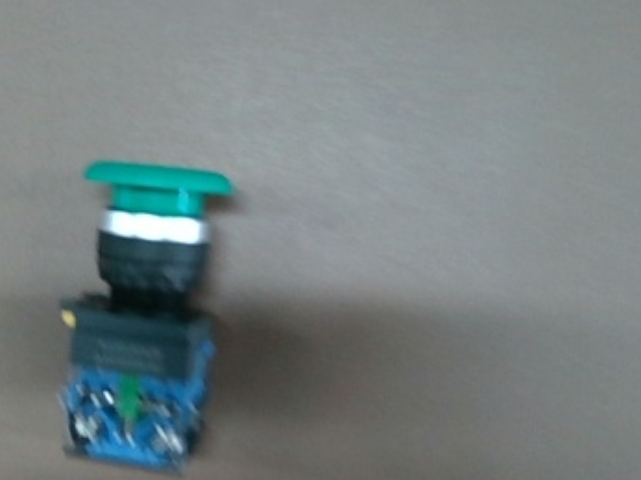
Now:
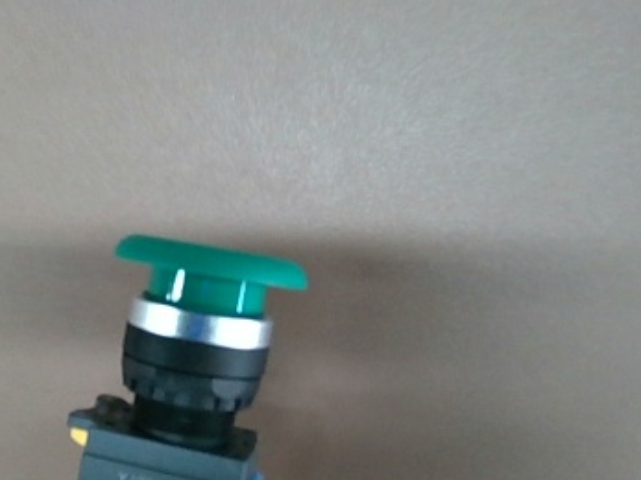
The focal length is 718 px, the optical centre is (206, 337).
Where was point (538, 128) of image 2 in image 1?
[435, 52]
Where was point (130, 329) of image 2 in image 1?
moved
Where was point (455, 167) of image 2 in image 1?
[356, 85]
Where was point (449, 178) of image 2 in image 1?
[351, 96]
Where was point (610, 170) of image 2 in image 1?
[500, 96]
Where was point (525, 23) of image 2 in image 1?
out of view
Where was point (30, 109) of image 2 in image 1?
out of view
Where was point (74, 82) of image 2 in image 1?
out of view
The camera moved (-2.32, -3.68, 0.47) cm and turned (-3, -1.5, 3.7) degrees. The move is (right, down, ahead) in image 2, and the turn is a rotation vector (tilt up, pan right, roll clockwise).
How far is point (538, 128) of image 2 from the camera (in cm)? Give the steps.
Same point in image 1: (435, 52)
Lens distortion: small
With the camera's turn undone = (435, 52) rotated by (3, 1.5, -3.7) degrees = (441, -11)
Parallax in y = -11 - 128 = -139 px
Pixels from centre = -11 - 337 = -348 px
Depth = (focal length * move down - pixels from centre * move ahead) / parallax = (718 * (-3.68) - (-348) * 0.47) / (-139) = (-2642.24 - (-163.56)) / (-139) = -2478.68 / (-139) = 17.8 cm
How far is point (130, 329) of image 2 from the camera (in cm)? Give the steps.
Same point in image 1: it moved, so can't triangulate
Depth by eye: about 14.7 cm
